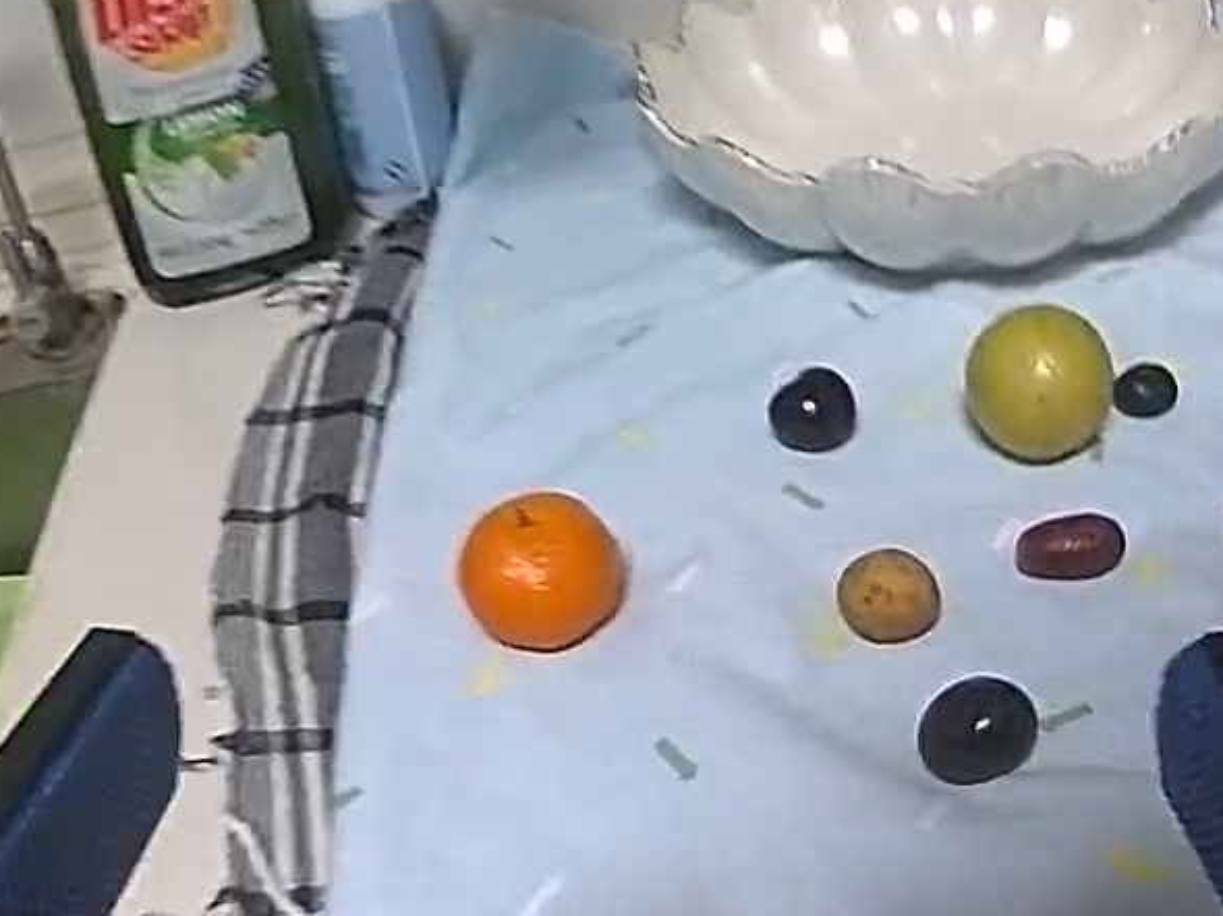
Which one is farther, camera-wise: the dark fruit near x=975, y=734 or the scalloped white bowl? Answer in a sentence. Answer: The more distant is the scalloped white bowl.
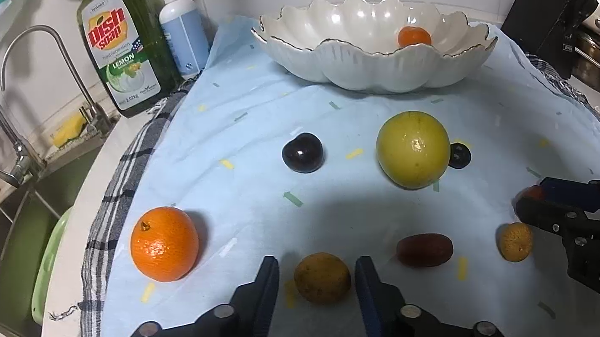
Which one is farther, camera-wise: the round brownish-yellow fruit near x=320, y=276 or the large yellow-green fruit near x=412, y=143? Answer in a sentence. Answer: The more distant is the large yellow-green fruit.
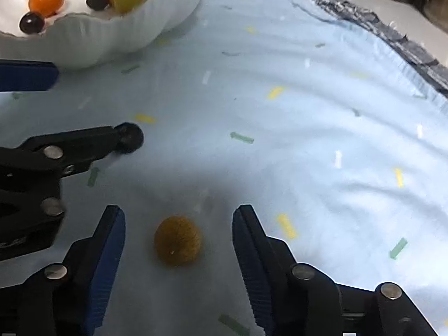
Which one is farther, camera-wise: the white scalloped bowl or the brown round fruit near x=178, y=238? Answer in a sentence. Answer: The more distant is the white scalloped bowl.
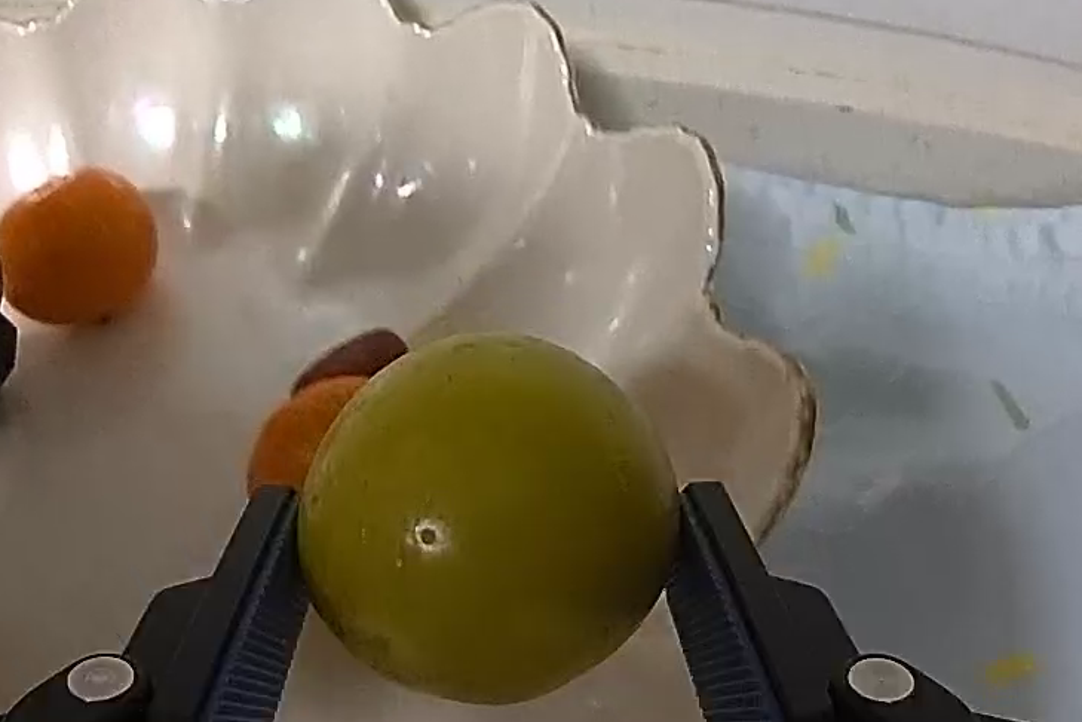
Which one is farther, camera-wise: the white scalloped bowl or the lemon near x=487, y=504? Answer in a sentence. Answer: The more distant is the white scalloped bowl.
